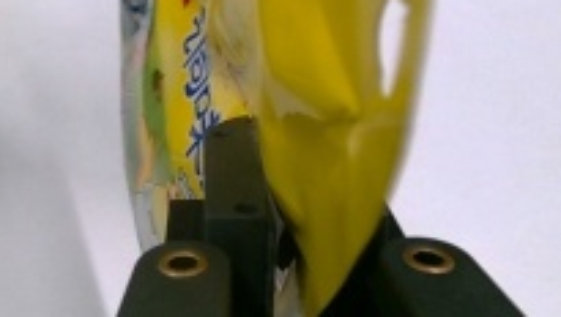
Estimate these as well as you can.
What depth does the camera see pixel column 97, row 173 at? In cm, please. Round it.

Roughly 34 cm

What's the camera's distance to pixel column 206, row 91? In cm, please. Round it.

Roughly 13 cm

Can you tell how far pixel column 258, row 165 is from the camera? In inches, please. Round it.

Roughly 3 in

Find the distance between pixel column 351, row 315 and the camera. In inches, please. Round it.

Roughly 3 in

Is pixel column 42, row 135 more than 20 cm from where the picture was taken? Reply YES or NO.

YES

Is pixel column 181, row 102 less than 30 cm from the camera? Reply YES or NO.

YES

